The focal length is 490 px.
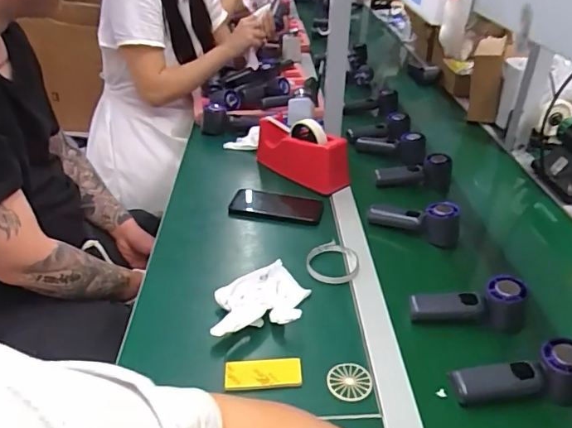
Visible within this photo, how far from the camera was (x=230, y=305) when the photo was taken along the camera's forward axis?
639 millimetres

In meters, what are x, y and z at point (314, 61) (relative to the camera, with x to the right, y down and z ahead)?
(0.087, -0.458, 1.454)

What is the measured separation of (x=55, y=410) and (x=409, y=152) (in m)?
0.87

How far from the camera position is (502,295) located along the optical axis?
616mm

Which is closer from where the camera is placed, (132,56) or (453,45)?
(453,45)

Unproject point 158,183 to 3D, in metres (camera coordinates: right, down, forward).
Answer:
(-0.304, -0.074, 1.184)

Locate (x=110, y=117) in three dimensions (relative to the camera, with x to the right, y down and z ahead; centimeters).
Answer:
(-42.3, -23.3, 120.3)

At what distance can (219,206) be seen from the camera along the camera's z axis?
2.829 feet

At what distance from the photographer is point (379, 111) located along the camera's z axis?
1.23 m

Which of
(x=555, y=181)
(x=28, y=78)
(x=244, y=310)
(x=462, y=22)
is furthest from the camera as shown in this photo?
(x=555, y=181)

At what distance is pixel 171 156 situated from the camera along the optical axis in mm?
1196

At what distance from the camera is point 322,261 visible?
29.21 inches

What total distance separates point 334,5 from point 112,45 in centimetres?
50.3

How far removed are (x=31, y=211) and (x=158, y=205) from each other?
1.546 feet

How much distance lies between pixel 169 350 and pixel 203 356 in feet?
0.14

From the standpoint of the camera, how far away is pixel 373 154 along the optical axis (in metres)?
1.05

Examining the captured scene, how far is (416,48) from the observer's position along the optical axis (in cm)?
175.9

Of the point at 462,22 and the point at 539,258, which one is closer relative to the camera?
the point at 462,22

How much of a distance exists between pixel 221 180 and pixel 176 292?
1.007 ft

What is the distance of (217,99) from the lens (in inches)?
45.38

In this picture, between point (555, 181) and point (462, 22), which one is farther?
point (555, 181)

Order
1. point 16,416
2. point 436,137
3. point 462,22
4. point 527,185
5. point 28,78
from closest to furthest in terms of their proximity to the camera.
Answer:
1. point 16,416
2. point 462,22
3. point 28,78
4. point 527,185
5. point 436,137

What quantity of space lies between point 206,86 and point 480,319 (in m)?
0.86
